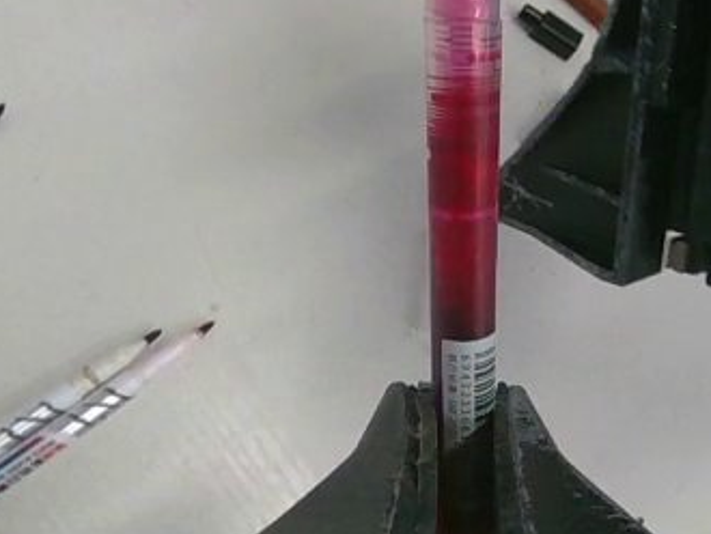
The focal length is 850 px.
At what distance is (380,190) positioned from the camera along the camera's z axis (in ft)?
1.229

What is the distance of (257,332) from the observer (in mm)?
342

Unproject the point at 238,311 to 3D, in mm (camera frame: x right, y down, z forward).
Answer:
(-45, 18, 343)

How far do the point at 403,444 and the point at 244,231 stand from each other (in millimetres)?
252

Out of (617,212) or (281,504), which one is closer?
(617,212)

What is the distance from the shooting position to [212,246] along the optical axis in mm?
348

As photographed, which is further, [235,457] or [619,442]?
[619,442]

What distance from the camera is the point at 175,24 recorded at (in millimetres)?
371

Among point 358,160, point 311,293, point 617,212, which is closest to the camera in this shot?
point 617,212

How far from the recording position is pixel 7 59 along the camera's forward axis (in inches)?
13.71

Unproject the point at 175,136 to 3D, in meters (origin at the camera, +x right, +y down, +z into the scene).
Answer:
(-0.072, -0.053, 0.357)

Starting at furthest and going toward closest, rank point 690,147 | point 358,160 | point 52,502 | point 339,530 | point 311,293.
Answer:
point 358,160
point 311,293
point 52,502
point 690,147
point 339,530

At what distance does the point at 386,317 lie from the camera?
14.11 inches

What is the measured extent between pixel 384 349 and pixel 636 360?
0.408ft

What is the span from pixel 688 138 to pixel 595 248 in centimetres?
4.7

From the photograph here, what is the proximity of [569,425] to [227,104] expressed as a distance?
0.665 ft

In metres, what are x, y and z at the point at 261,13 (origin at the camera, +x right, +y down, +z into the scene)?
(-0.040, -0.111, 0.384)

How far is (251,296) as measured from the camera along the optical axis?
34.6cm

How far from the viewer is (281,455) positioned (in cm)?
33.0

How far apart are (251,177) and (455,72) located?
0.851 feet

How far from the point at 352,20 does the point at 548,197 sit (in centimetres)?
16.5

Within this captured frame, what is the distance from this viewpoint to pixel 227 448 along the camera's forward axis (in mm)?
326

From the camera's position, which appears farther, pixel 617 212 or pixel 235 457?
pixel 235 457
